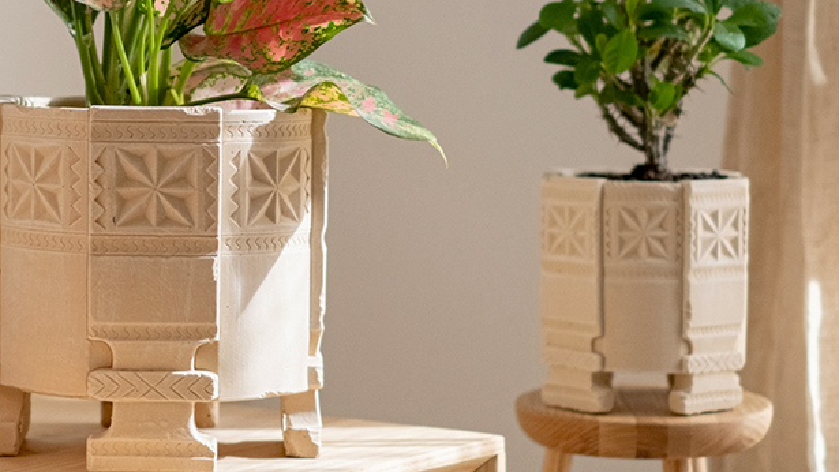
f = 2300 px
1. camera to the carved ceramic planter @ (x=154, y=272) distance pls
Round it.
1.3 metres
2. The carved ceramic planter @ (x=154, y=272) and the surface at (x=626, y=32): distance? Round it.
0.6 metres
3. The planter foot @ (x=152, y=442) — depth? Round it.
1.3 metres
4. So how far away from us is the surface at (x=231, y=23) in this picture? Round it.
1.3 metres
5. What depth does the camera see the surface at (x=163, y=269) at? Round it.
1.3 metres
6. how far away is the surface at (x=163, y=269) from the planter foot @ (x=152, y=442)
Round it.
0.1 metres
